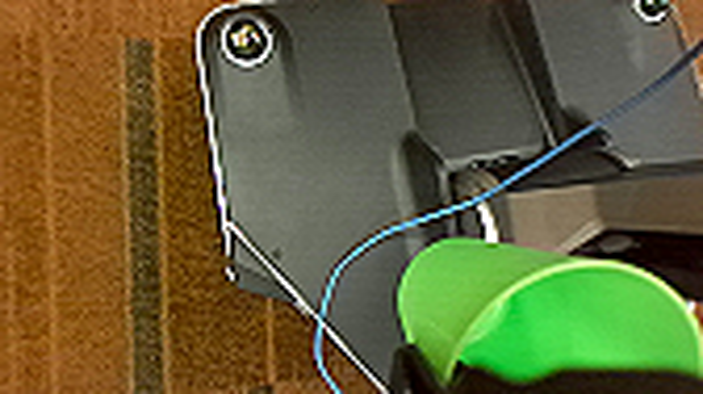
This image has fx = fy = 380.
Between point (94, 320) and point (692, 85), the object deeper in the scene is point (94, 320).
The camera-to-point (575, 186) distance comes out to 0.278 metres.
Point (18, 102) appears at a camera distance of 0.624 metres.
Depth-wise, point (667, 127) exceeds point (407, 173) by 0.093 metres.
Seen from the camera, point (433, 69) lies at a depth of 0.476 metres.
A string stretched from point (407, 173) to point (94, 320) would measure 0.591 metres.
